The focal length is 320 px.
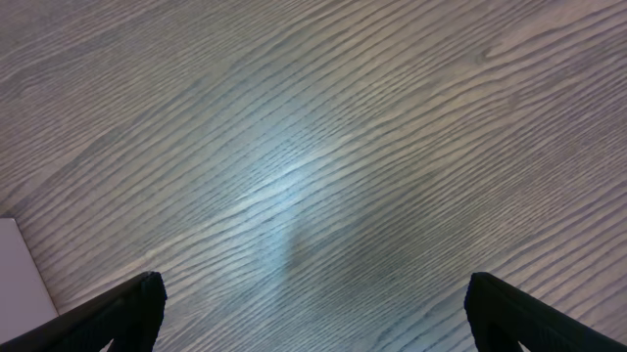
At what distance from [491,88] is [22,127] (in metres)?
0.448

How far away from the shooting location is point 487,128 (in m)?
0.290

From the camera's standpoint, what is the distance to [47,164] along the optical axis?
0.298 metres

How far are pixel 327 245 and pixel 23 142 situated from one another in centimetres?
30.6

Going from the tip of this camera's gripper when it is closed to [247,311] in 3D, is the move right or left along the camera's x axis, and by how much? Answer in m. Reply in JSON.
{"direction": "left", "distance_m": 0.056}

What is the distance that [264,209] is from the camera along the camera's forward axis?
288mm

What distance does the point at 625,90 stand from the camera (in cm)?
29.1

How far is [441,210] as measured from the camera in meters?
0.284

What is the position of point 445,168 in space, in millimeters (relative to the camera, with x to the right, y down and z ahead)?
(122, -6, 288)

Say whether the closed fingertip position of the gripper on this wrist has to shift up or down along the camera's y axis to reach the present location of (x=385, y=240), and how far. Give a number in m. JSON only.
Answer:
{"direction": "down", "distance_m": 0.023}

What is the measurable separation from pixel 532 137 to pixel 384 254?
174mm

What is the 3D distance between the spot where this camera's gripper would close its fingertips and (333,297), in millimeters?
198

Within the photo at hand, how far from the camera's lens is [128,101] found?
11.93 inches

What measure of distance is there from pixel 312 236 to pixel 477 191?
15.4cm

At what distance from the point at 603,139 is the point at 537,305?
31.2 cm

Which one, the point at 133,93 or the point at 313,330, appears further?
the point at 133,93

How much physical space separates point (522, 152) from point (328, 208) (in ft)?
0.605

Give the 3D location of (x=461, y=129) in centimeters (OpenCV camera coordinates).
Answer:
(13.9, -4.2, 29.1)

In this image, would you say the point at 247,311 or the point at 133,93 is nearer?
the point at 247,311

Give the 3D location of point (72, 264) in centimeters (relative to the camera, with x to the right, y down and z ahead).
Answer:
(-21.8, 8.2, 28.8)

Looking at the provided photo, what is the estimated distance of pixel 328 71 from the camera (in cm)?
30.0

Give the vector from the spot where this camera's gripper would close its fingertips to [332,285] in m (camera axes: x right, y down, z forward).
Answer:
(0.020, 0.062, 0.184)

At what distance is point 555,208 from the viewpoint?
0.922 feet

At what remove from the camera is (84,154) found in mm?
299

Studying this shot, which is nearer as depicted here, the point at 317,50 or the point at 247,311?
the point at 247,311
